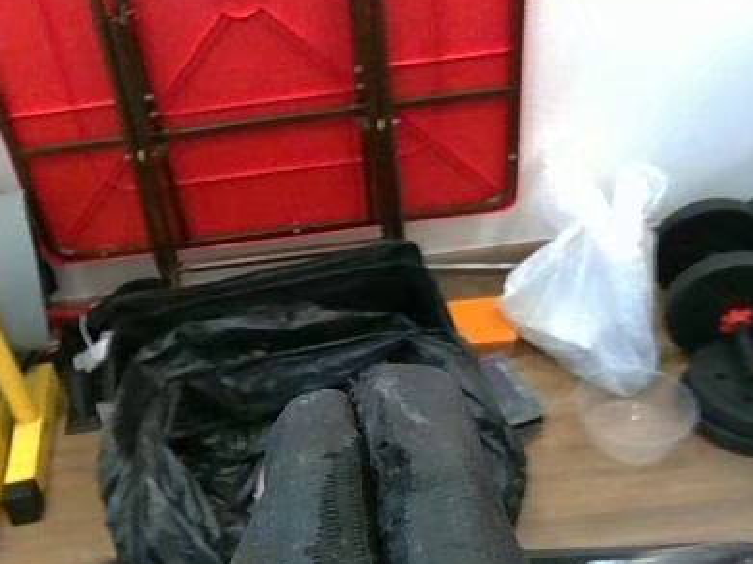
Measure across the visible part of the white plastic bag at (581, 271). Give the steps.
Actual span ≈ 33.4 cm
Opposite edges: (577, 374), (586, 176)
Span in the image = √((586 − 577)² + (374 − 176)²) = 198 px
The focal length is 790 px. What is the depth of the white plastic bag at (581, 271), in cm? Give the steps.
Distance = focal length × actual span / span in the image = 790 × 33.4 / 198 = 133.3 cm
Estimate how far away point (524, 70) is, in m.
1.357
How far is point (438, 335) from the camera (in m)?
1.056
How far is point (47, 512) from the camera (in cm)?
125.0
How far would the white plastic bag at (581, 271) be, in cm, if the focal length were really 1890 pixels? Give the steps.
Distance = focal length × actual span / span in the image = 1890 × 33.4 / 198 = 318.8 cm
